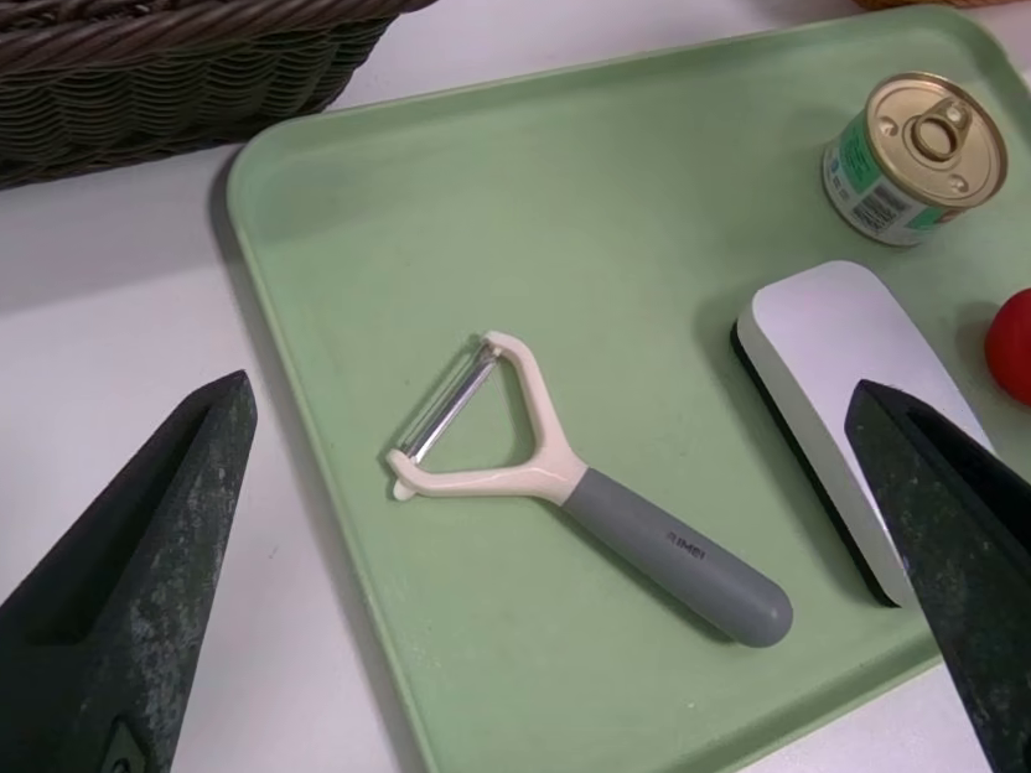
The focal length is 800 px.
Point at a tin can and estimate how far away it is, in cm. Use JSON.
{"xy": [913, 161], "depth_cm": 32.1}
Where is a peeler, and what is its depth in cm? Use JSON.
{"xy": [726, 591], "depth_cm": 26.0}
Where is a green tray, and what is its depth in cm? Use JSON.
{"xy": [571, 207], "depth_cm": 32.3}
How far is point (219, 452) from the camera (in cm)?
10.6
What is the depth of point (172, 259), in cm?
28.5
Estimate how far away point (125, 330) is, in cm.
27.3
